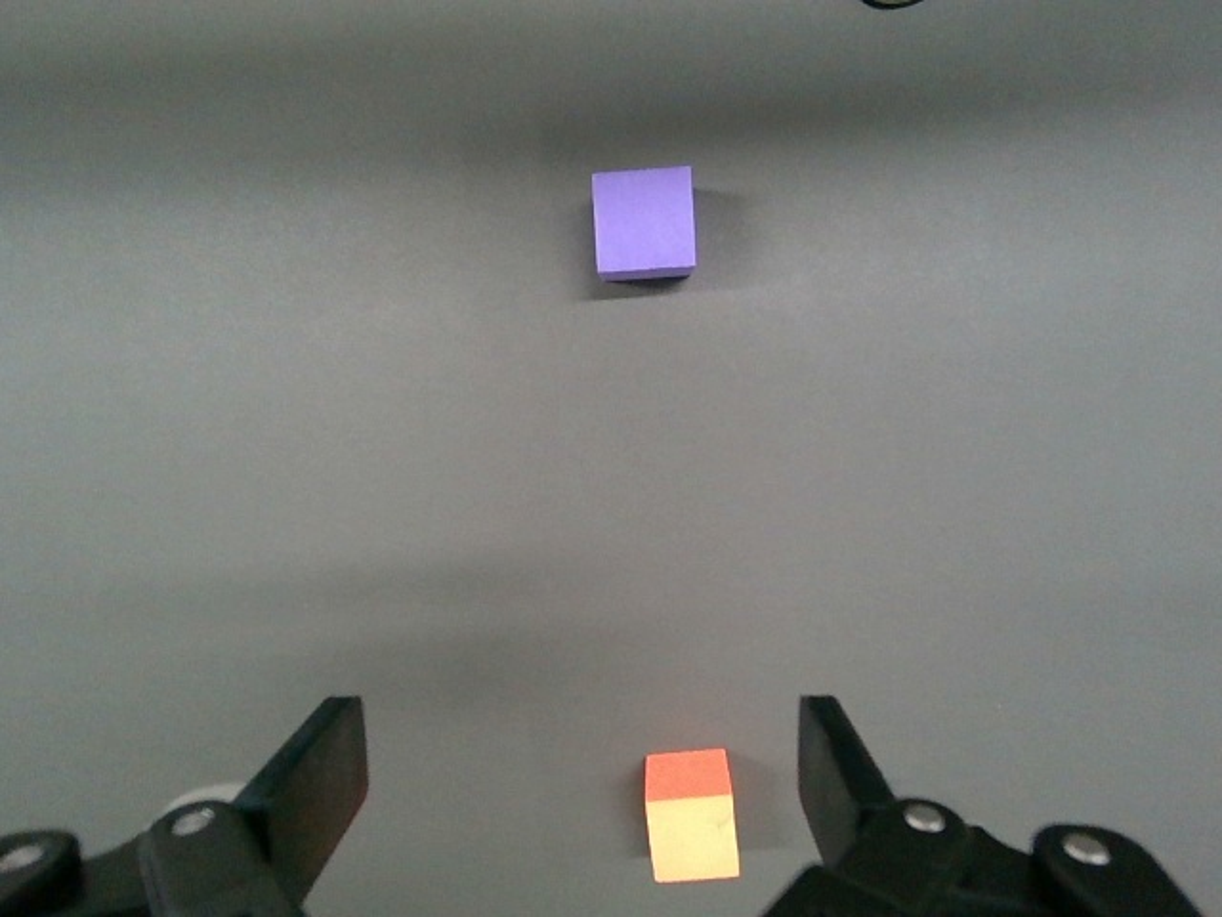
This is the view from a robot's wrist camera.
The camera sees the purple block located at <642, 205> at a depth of 18.0 in.
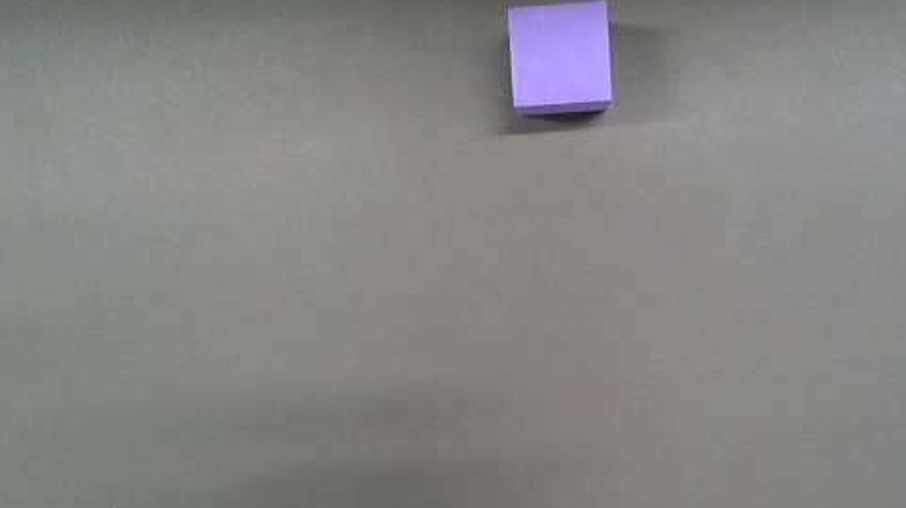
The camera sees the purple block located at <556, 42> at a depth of 17.9 in.
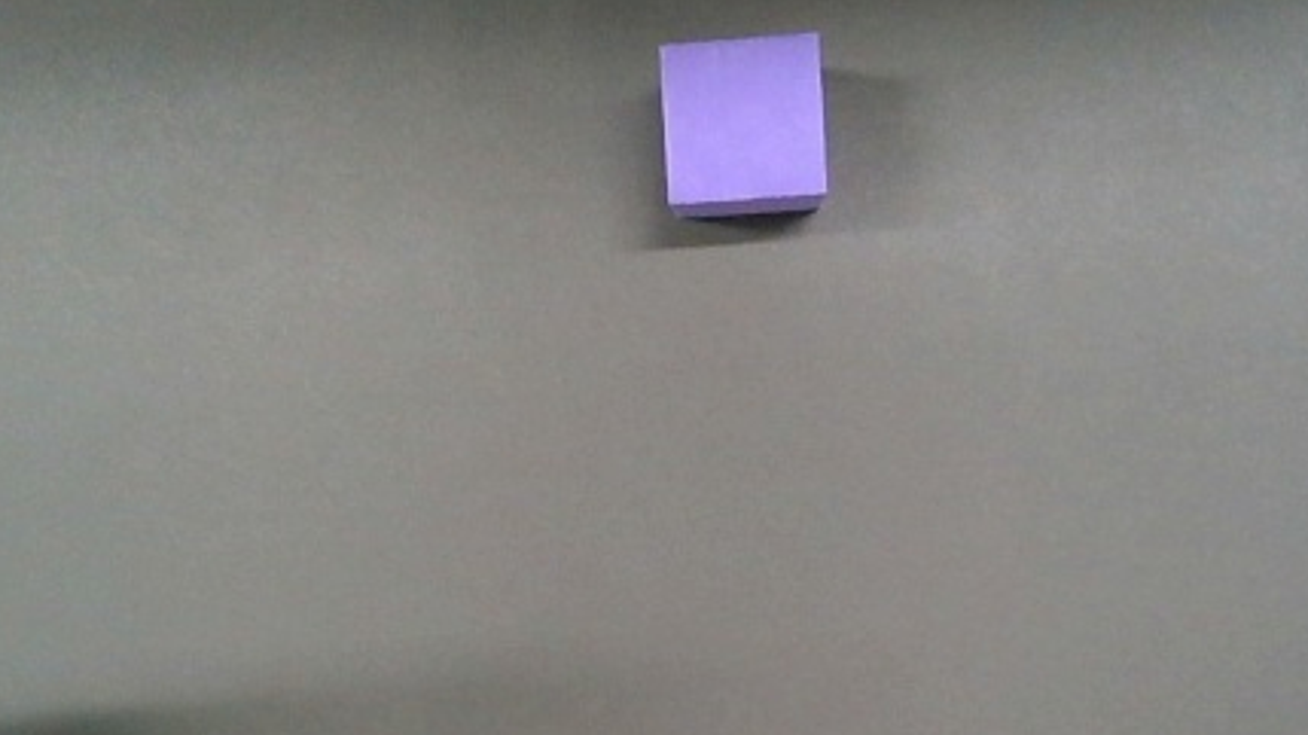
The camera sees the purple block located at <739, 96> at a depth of 17.8 in.
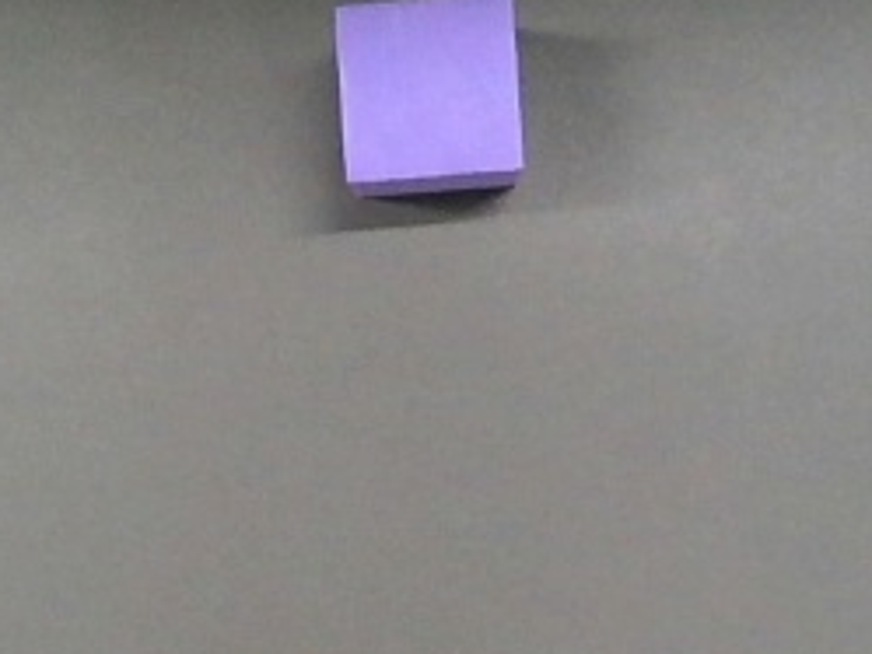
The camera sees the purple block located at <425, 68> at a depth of 18.4 in.
